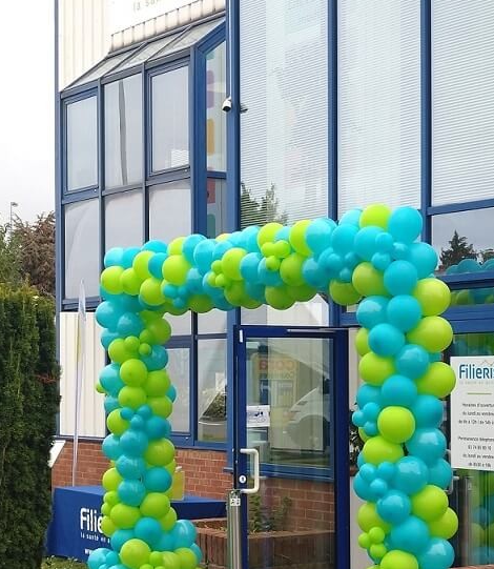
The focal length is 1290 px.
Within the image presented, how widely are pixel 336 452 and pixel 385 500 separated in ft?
8.99

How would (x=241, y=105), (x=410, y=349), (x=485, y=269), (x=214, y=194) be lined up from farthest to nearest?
(x=214, y=194) > (x=241, y=105) > (x=485, y=269) > (x=410, y=349)

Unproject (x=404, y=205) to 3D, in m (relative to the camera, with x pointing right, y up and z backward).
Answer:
(1.18, 0.59, -9.68)

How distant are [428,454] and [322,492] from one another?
2.64m

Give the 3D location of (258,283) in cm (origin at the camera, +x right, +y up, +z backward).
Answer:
(7, 1, -830)

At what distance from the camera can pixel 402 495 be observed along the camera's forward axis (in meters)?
7.13

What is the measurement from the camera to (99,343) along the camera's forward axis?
15473mm

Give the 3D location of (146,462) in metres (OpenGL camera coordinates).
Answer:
(-0.72, -1.27, -9.20)

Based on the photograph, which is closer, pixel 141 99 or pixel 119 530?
pixel 119 530

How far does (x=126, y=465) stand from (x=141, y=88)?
655 centimetres

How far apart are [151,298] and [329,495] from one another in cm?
216

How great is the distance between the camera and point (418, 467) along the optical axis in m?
7.15

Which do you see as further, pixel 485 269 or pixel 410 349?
pixel 485 269

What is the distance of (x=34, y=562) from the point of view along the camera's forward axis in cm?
772

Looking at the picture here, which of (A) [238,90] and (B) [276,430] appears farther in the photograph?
(A) [238,90]

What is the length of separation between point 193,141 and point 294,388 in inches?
186

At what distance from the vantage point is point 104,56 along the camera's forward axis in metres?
16.0

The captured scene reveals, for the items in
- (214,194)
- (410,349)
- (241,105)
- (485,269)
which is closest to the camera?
(410,349)

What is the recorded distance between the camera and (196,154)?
13.7 m

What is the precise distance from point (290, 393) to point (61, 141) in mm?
7573

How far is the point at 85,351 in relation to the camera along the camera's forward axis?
15.7 meters

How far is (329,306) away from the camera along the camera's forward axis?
10.4m

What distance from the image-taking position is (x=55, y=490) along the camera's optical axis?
12233 mm
